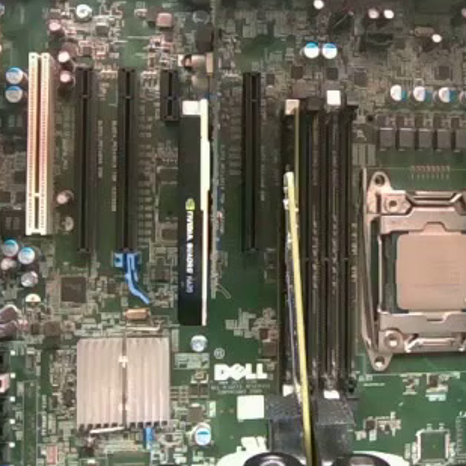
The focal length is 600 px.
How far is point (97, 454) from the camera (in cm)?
29.3
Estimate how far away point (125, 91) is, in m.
0.290
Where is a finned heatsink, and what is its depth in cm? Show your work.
Location: (122, 379)
Edge pixels: (76, 381), (169, 381)
Size in the image = 169 - 76 = 93 px
Physical size ≈ 4.4 cm
Distance from the camera = focal length · physical size / size in the image = 600 · 4.4 / 93 = 28.4 cm
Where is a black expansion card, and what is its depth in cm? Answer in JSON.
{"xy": [192, 217], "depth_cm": 23.3}
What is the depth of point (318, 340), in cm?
30.6
